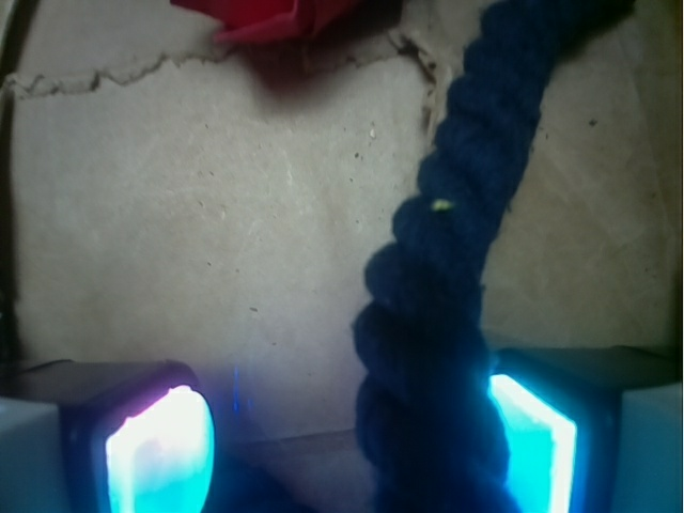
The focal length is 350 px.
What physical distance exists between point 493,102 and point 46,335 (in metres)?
0.11

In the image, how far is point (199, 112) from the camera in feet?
0.25

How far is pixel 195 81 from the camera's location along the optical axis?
7.5 centimetres

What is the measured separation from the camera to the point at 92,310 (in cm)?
7.5

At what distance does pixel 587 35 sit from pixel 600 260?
0.05 m

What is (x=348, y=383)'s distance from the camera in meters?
0.07

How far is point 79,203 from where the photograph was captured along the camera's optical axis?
0.07m

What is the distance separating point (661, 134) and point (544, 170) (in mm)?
32

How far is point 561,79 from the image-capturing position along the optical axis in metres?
0.07

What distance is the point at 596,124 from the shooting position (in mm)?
75

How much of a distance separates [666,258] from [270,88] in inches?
3.89

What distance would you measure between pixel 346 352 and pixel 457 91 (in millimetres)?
60

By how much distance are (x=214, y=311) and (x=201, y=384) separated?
0.63 inches

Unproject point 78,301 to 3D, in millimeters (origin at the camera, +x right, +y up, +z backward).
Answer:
(-54, -9, -75)

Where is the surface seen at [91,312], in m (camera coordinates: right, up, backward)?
(-0.051, -0.011, -0.075)

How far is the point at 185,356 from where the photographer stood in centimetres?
7.5

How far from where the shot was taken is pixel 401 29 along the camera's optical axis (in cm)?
7.5

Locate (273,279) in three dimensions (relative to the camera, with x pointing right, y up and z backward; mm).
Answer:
(-11, -4, -75)
